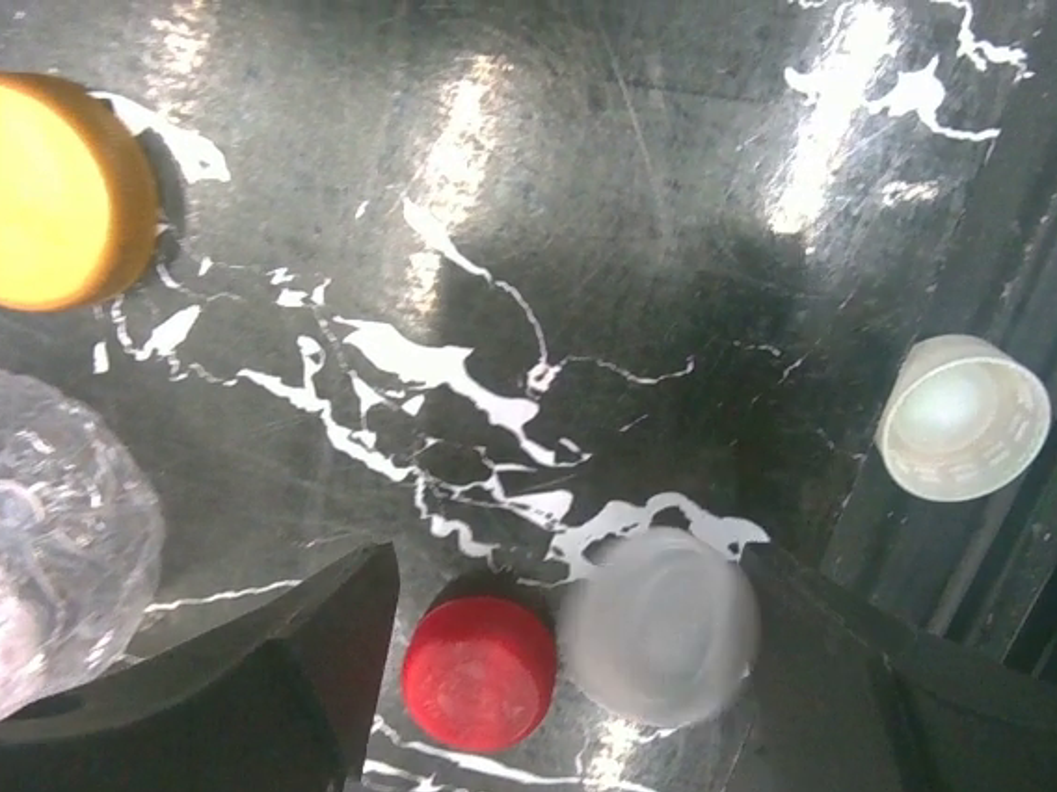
The estimated depth of the white cap located at (964,419) from the camera is 151 mm.
To grasp the red cap located at (481,672), the gripper must open about 30 mm.
The whitish cap located at (657,627) sits 170 mm from the camera.
Measured from the camera, the closer of the orange-yellow cap located at (26,186) and the red cap located at (481,672) is the orange-yellow cap.
